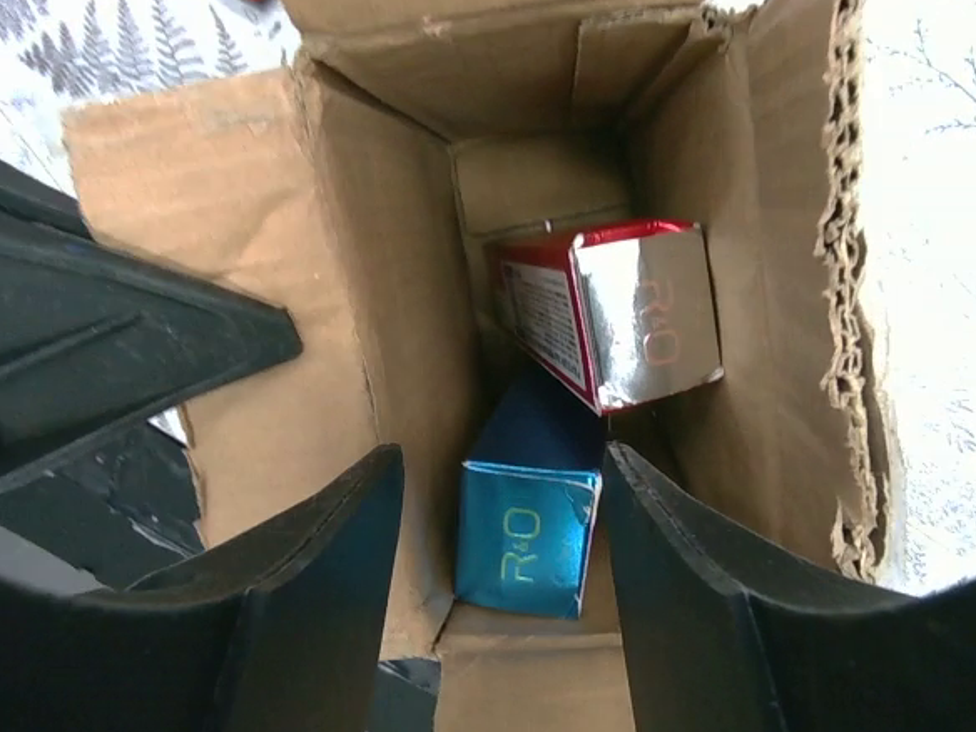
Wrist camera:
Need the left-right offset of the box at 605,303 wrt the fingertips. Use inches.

Right: 1.1 in

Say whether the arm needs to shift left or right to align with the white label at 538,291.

Right

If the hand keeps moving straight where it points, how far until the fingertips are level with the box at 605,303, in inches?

About 1.9 in

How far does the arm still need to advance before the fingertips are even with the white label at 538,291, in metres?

About 0.086 m

